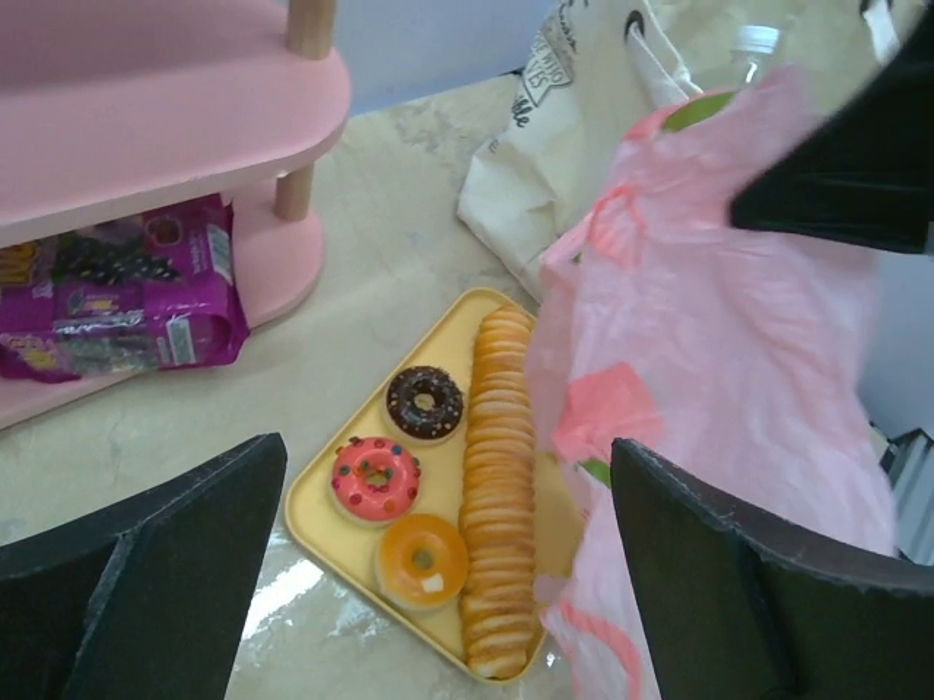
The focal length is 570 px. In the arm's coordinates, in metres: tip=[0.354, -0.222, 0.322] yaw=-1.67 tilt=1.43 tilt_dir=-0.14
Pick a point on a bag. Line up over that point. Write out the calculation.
Bag: at (702, 339)
Going straight down, the gripper lands at: (327, 622)
Offset right in the image ≈ 0.139 m
Offset up in the image ≈ 0.094 m
Image right, in the arm's axes = (cos(yaw), sin(yaw)) = (cos(-1.67), sin(-1.67)) = (-0.099, -0.995)
Image up, in the arm's axes = (-sin(yaw), cos(yaw)) = (0.995, -0.099)
Move = offset right × image right + offset up × image up = 0.139 × (-0.099, -0.995) + 0.094 × (0.995, -0.099) = (0.080, -0.148) m
New position = tip + move = (0.354, -0.222) + (0.080, -0.148) = (0.434, -0.370) m
Length of the move = √(0.080² + (-0.148)²) = 0.168 m
Lined up already (within 0.02 m)? 0.168 ≥ 0.02, so no
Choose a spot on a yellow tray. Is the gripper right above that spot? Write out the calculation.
Yellow tray: at (345, 546)
Going straight down, the gripper lands at: (327, 622)
Offset right in the image ≈ 0.006 m
Offset up in the image ≈ 0.052 m
Image right, in the arm's axes = (cos(yaw), sin(yaw)) = (cos(-1.67), sin(-1.67)) = (-0.099, -0.995)
Image up, in the arm's axes = (-sin(yaw), cos(yaw)) = (0.995, -0.099)
Move = offset right × image right + offset up × image up = 0.006 × (-0.099, -0.995) + 0.052 × (0.995, -0.099) = (0.051, -0.011) m
New position = tip + move = (0.354, -0.222) + (0.051, -0.011) = (0.405, -0.233) m
Length of the move = √(0.051² + (-0.011)²) = 0.052 m
Lined up (within 0.02 m)? 0.052 ≥ 0.02, so no
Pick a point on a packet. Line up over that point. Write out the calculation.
Packet: at (134, 292)
Going straight down, the gripper lands at: (327, 622)
Offset right in the image ≈ -0.157 m
Offset up in the image ≈ 0.176 m
Image right, in the arm's axes = (cos(yaw), sin(yaw)) = (cos(-1.67), sin(-1.67)) = (-0.099, -0.995)
Image up, in the arm's axes = (-sin(yaw), cos(yaw)) = (0.995, -0.099)
Move = offset right × image right + offset up × image up = -0.157 × (-0.099, -0.995) + 0.176 × (0.995, -0.099) = (0.191, 0.139) m
New position = tip + move = (0.354, -0.222) + (0.191, 0.139) = (0.545, -0.083) m
Length of the move = √(0.191² + 0.139²) = 0.236 m
Lined up already (within 0.02 m)? 0.236 ≥ 0.02, so no
